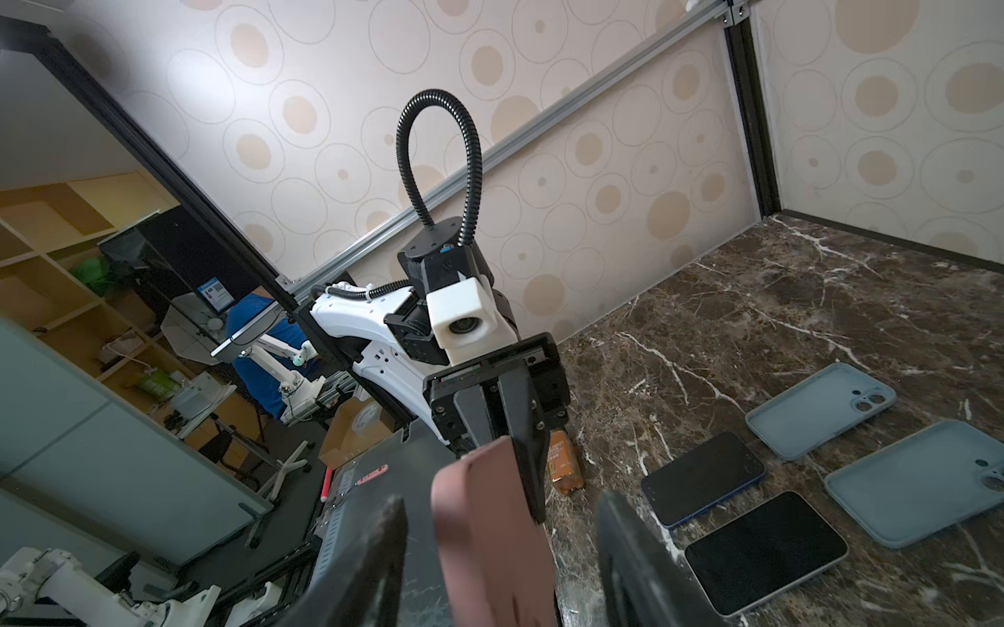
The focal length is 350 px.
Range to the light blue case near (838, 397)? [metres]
0.46
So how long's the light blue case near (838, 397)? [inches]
6
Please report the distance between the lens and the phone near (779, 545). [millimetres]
379
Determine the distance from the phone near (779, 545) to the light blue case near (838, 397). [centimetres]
21
